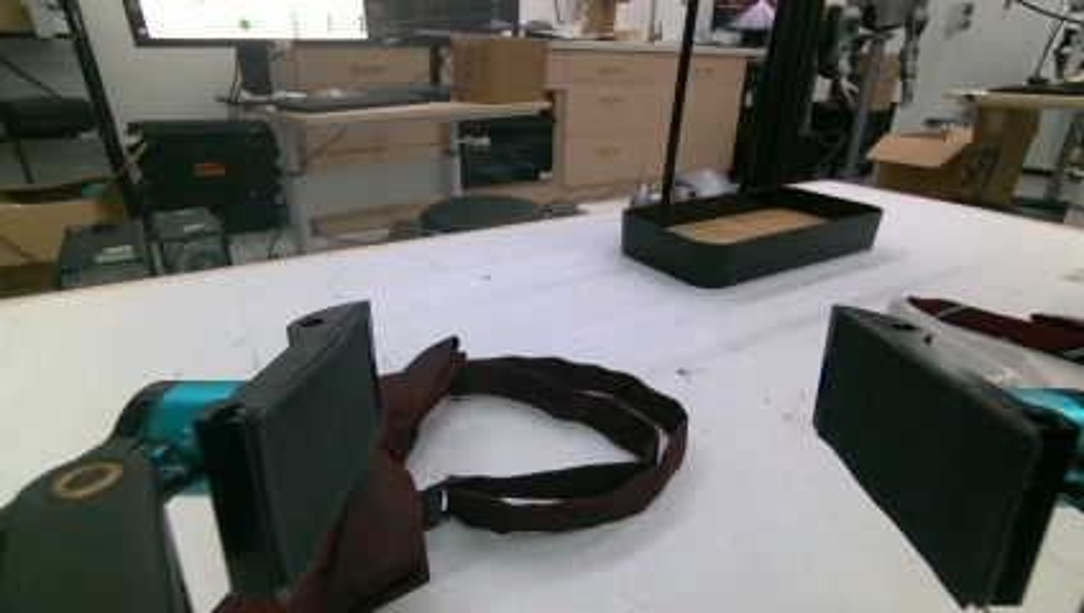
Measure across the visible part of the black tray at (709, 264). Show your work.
True span ≈ 20.2 cm
Opposite edges: (625, 254), (881, 218)
Span in pixels = √((881 - 625)² + (254 - 218)²) = 259 px
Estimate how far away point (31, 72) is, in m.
2.217
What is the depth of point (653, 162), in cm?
304.2
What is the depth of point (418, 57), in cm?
238.4
